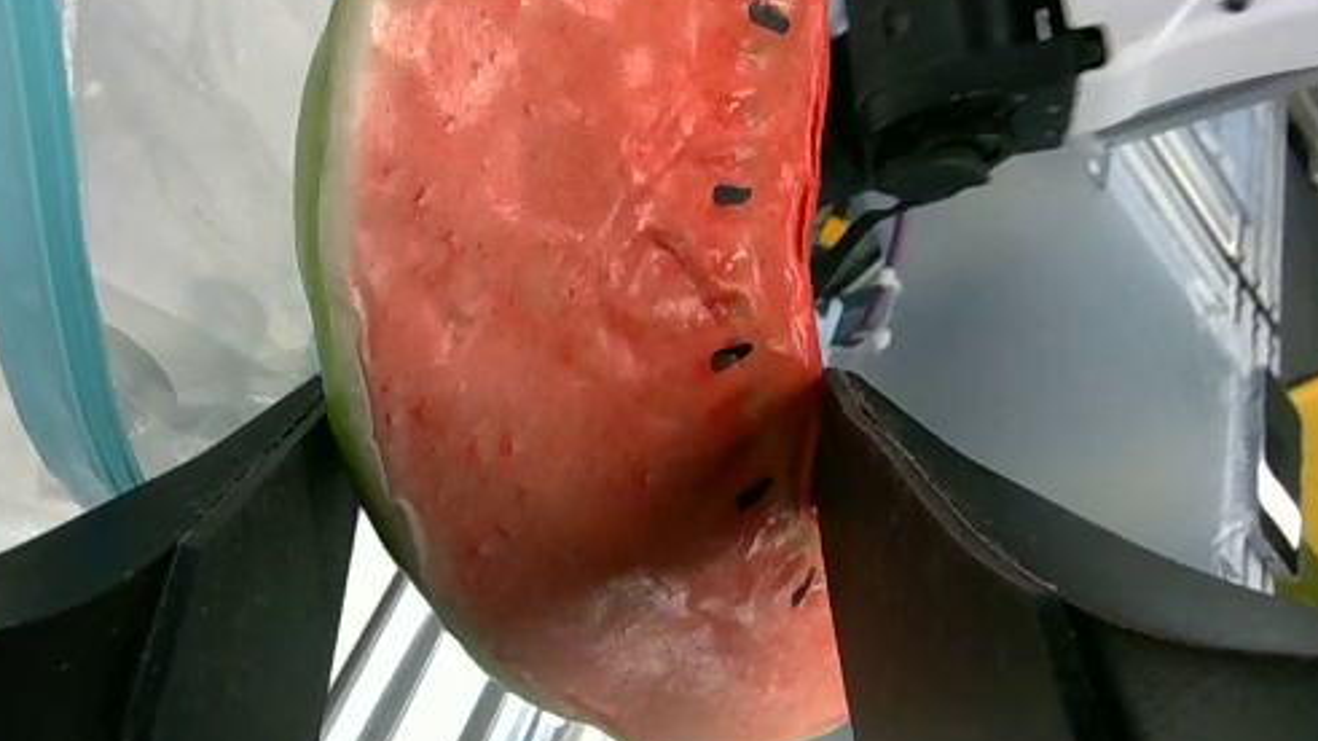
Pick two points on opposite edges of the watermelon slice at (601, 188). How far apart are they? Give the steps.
Physical span ≈ 5.9 cm
Edge pixels: (298, 192), (814, 186)
Apparent span = √((814 − 298)² + (192 − 186)²) = 516 px
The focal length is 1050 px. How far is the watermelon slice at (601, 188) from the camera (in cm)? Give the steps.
Depth = focal length × physical span / apparent span = 1050 × 5.9 / 516 = 12.0 cm
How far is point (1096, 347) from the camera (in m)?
0.64
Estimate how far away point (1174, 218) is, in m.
0.78
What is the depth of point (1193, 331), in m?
0.75
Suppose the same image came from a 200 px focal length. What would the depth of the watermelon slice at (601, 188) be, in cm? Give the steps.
Depth = focal length × physical span / apparent span = 200 × 5.9 / 516 = 2.3 cm
